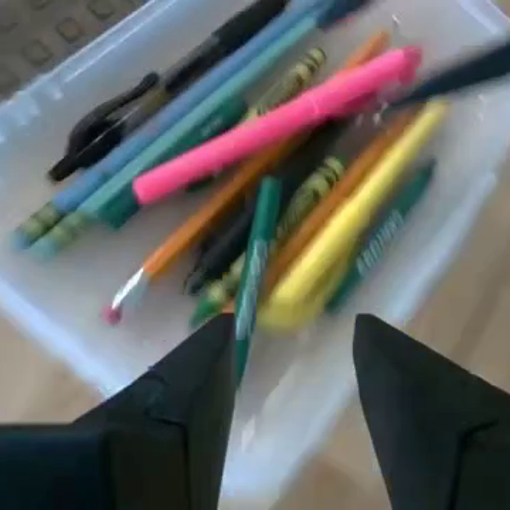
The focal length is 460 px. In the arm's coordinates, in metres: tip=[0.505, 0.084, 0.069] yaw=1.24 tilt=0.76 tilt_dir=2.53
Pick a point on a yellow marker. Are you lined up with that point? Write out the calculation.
Yellow marker: pixel (330, 247)
Where the gripper would land if lowered vertically: (245, 372)
Gap right in the image ≈ 0.028 m
Gap up in the image ≈ 0.045 m
Image right, in the arm's axes = (cos(yaw), sin(yaw)) = (cos(1.24), sin(1.24)) = (0.325, 0.946)
Image up, in the arm's axes = (-sin(yaw), cos(yaw)) = (-0.946, 0.325)
Move = gap right * image right + gap up * image up = 0.028 * (0.325, 0.946) + 0.045 * (-0.946, 0.325) = (-0.033, 0.041) m
New position = tip + move = (0.505, 0.084) + (-0.033, 0.041) = (0.472, 0.125) m
Distance to move = sqrt((-0.033)^2 + 0.041^2) = 0.053 m
Lined up (within 0.02 m)? 0.053 >= 0.02, so no
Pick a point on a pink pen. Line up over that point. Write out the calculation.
Pink pen: pixel (333, 97)
Where the gripper would land if lowered vertically: (245, 372)
Gap right in the image ≈ 0.028 m
Gap up in the image ≈ 0.105 m
Image right, in the arm's axes = (cos(yaw), sin(yaw)) = (cos(1.24), sin(1.24)) = (0.325, 0.946)
Image up, in the arm's axes = (-sin(yaw), cos(yaw)) = (-0.946, 0.325)
Move = gap right * image right + gap up * image up = 0.028 * (0.325, 0.946) + 0.105 * (-0.946, 0.325) = (-0.090, 0.061) m
New position = tip + move = (0.505, 0.084) + (-0.090, 0.061) = (0.415, 0.145) m
Distance to move = sqrt((-0.090)^2 + 0.061^2) = 0.109 m
Already lined up (within 0.02 m)? 0.109 >= 0.02, so no
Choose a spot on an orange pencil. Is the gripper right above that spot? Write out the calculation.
Orange pencil: pixel (258, 165)
Where the gripper would land if lowered vertically: (245, 372)
Gap right in the image ≈ 0.001 m
Gap up in the image ≈ 0.078 m
Image right, in the arm's axes = (cos(yaw), sin(yaw)) = (cos(1.24), sin(1.24)) = (0.325, 0.946)
Image up, in the arm's axes = (-sin(yaw), cos(yaw)) = (-0.946, 0.325)
Move = gap right * image right + gap up * image up = 0.001 * (0.325, 0.946) + 0.078 * (-0.946, 0.325) = (-0.073, 0.026) m
New position = tip + move = (0.505, 0.084) + (-0.073, 0.026) = (0.432, 0.110) m
Distance to move = sqrt((-0.073)^2 + 0.026^2) = 0.077 m
Lined up (within 0.02 m)? 0.077 >= 0.02, so no
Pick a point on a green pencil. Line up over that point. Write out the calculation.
Green pencil: pixel (390, 221)
Where the gripper would land if lowered vertically: (245, 372)
Gap right in the image ≈ 0.058 m
Gap up in the image ≈ 0.061 m
Image right, in the arm's axes = (cos(yaw), sin(yaw)) = (cos(1.24), sin(1.24)) = (0.325, 0.946)
Image up, in the arm's axes = (-sin(yaw), cos(yaw)) = (-0.946, 0.325)
Move = gap right * image right + gap up * image up = 0.058 * (0.325, 0.946) + 0.061 * (-0.946, 0.325) = (-0.039, 0.075) m
New position = tip + move = (0.505, 0.084) + (-0.039, 0.075) = (0.466, 0.159) m
Distance to move = sqrt((-0.039)^2 + 0.075^2) = 0.085 m
Already lined up (within 0.02 m)? 0.085 >= 0.02, so no
